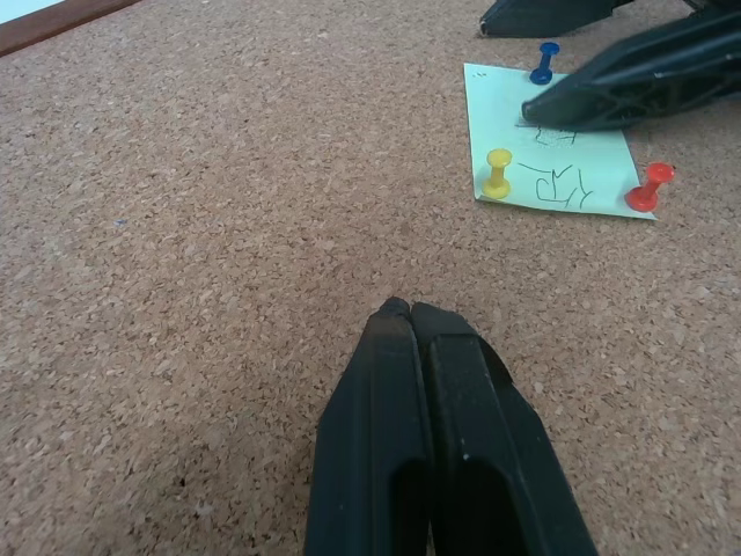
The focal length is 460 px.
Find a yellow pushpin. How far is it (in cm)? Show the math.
Position in the image: (498, 174)
Endpoints: (495, 199), (499, 148)
Span in pixels = √((499 − 495)² + (199 − 148)²) = 51 px
Actual span ≈ 1.4 cm
Depth = focal length × actual span / span in pixels = 460 × 1.4 / 51 = 12.6 cm
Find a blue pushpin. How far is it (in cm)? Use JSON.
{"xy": [543, 63], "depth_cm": 16.1}
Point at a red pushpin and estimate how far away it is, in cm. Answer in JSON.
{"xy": [652, 188], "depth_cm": 12.5}
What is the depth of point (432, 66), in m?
0.169
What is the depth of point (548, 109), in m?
0.144
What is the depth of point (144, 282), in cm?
11.1
